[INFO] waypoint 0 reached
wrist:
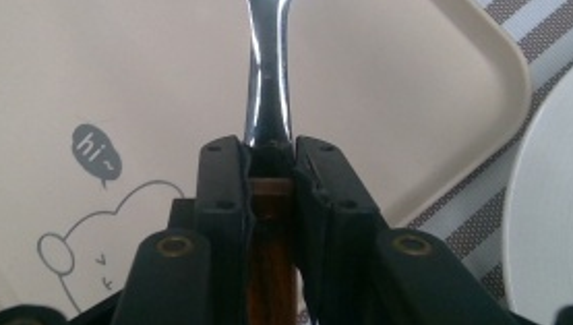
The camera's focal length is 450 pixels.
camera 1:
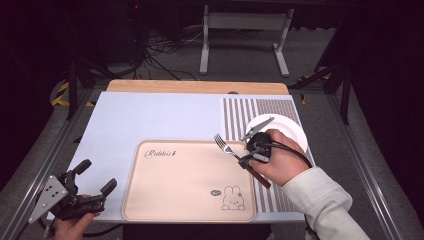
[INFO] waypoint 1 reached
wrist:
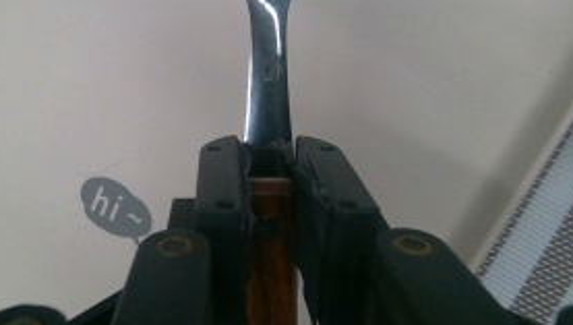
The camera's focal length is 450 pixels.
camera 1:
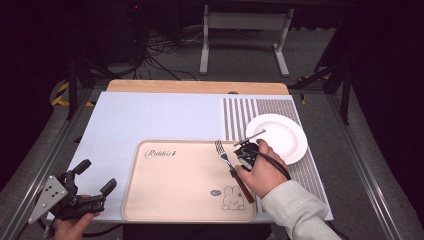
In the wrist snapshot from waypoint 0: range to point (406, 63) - 22.4 cm
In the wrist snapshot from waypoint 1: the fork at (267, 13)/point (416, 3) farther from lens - point (416, 3)
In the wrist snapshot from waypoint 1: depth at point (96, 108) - 17.2 cm
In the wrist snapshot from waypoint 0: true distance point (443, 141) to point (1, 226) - 21.5 cm
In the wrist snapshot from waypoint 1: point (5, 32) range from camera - 17.7 cm
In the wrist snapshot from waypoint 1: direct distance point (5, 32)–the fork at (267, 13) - 14.4 cm
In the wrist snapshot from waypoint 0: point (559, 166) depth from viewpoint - 19.1 cm
